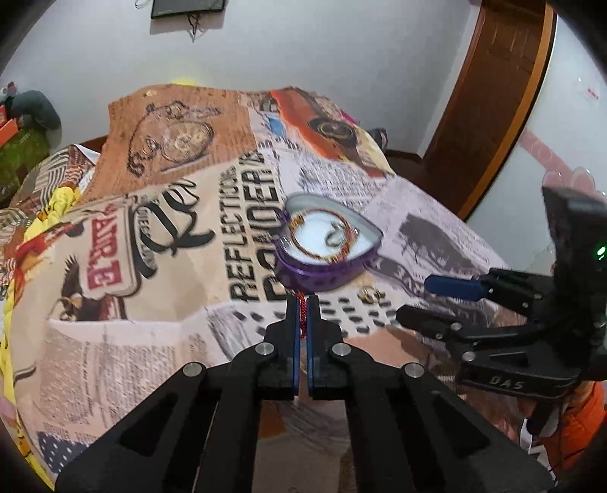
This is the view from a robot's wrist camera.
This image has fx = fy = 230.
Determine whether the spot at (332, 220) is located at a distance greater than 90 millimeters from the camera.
yes
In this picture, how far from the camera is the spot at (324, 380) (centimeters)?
Close to 6.8 centimeters.
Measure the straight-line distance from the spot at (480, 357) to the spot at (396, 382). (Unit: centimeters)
Roughly 6.4 centimeters in a straight line.
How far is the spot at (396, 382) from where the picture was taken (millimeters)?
Close to 63 millimeters.
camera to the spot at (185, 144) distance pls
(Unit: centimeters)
Somewhere near 44.0 centimeters.
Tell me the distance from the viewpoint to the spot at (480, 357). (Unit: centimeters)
Looks like 8.3 centimeters.
